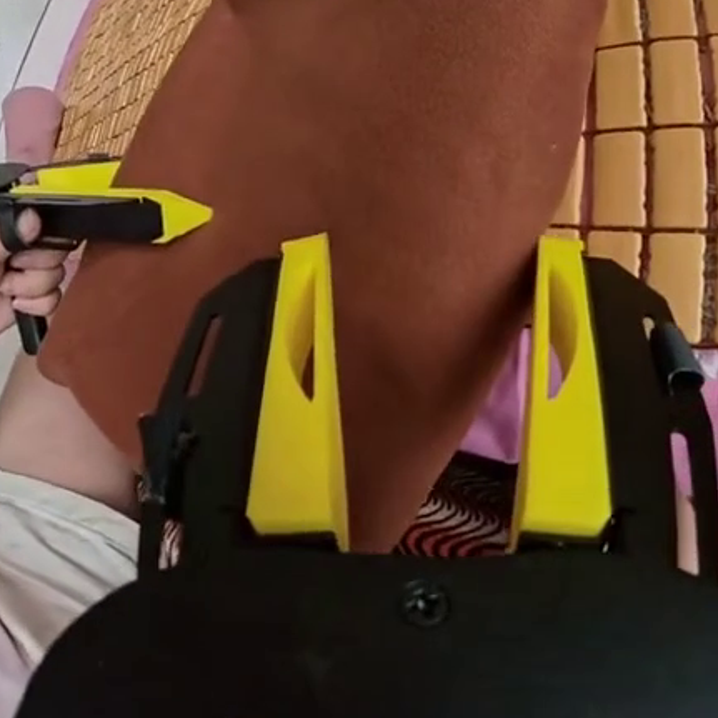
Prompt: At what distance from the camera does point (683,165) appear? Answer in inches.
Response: 5.6

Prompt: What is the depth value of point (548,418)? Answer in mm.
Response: 73

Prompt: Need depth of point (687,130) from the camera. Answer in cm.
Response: 14.0

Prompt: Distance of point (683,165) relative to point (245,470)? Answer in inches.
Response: 7.3

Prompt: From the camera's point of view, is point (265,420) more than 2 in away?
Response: Yes

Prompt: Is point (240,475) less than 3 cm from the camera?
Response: No

